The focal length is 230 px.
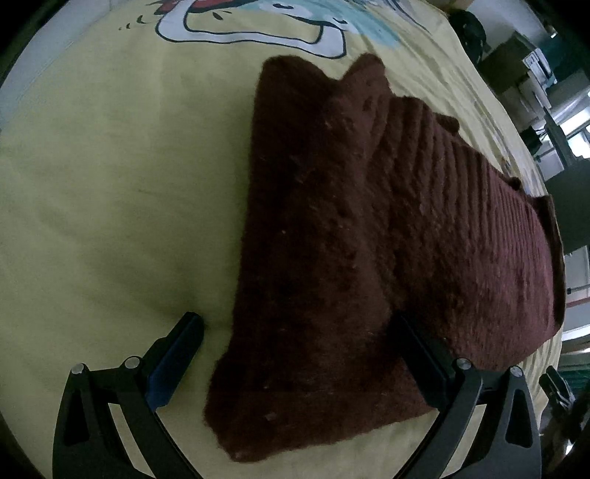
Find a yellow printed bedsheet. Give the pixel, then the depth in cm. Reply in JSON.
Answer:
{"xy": [111, 184], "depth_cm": 9.5}

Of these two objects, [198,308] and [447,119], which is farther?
[447,119]

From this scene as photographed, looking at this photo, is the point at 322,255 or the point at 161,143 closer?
the point at 322,255

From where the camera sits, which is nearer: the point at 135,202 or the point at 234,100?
the point at 135,202

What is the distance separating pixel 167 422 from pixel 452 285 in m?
0.176

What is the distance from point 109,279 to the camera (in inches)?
3.42

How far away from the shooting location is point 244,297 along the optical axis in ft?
0.328

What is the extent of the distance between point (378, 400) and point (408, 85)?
0.300m

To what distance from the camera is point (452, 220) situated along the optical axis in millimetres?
116

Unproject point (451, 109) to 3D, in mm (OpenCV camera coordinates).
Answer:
(210, -187, 210)

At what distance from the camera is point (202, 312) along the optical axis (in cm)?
9.7

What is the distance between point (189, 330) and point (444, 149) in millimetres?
184

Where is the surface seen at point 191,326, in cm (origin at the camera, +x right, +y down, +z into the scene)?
(-4.5, 3.4, 8.6)

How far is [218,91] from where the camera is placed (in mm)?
126

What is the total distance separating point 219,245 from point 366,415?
117 mm

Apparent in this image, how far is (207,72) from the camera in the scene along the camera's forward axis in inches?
5.05

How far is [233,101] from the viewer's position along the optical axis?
5.00 inches

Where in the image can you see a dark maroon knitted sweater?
(368, 220)

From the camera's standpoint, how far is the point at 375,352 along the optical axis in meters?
0.097
